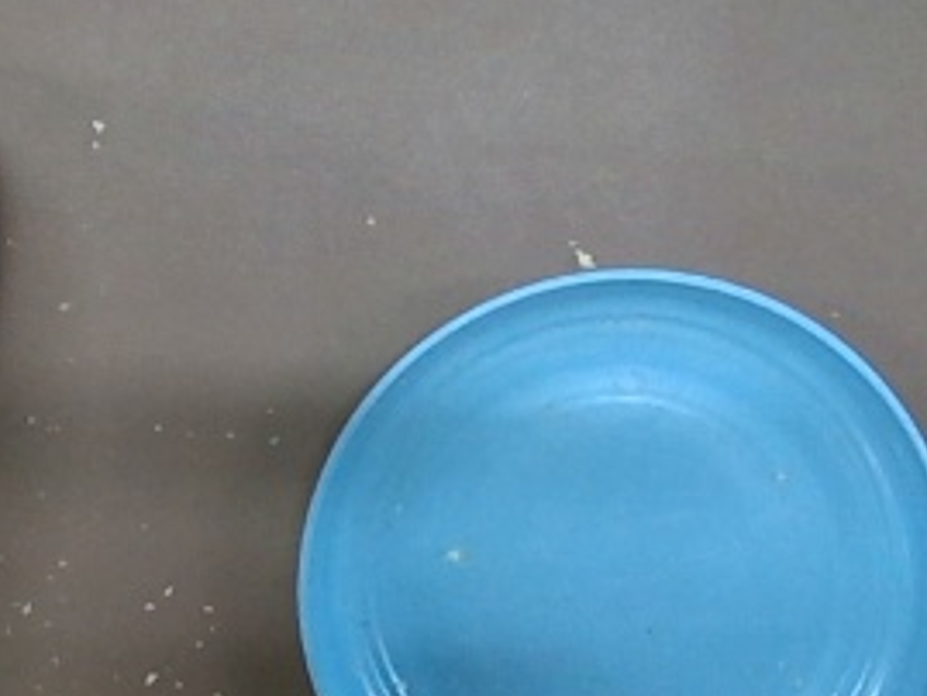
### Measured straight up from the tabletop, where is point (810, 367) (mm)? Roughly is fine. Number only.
17

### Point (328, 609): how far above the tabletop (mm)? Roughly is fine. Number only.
19

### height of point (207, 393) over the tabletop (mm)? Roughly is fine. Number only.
0

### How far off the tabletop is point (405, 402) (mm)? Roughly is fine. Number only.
18

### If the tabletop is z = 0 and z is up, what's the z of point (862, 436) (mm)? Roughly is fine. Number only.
17

